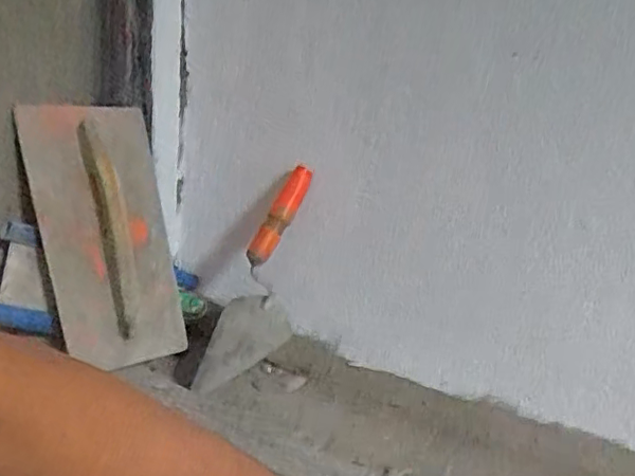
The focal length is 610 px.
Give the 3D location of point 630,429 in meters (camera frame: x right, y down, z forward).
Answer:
(0.356, 0.218, 0.694)

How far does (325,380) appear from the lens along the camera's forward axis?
2.841 feet

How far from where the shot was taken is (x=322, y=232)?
0.854 meters

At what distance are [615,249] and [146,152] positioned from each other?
0.569 m

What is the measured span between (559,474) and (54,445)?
1.992ft

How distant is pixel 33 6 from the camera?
0.670 metres

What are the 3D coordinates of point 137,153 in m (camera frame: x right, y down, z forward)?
(-0.229, -0.107, 0.776)

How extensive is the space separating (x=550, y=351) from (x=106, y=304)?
53.1cm

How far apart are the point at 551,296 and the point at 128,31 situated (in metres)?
0.606

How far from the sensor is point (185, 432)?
333 millimetres

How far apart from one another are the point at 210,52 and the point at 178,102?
8.9cm

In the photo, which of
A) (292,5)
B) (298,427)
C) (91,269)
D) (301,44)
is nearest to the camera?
(292,5)

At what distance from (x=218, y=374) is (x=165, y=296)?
0.124 metres

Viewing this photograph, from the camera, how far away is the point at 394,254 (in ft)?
2.672

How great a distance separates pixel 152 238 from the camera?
77.9 cm

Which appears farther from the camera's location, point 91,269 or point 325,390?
point 325,390

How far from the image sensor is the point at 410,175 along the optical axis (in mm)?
740

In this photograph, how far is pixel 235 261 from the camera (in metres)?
0.897

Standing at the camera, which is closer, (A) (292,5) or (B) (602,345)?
(A) (292,5)

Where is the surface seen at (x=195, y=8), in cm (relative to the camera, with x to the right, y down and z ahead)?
(-15.1, -28.4, 75.6)

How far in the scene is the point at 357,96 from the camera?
67.6cm

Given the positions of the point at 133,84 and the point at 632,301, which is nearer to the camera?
the point at 632,301

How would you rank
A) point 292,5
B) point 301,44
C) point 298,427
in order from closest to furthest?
point 292,5, point 301,44, point 298,427
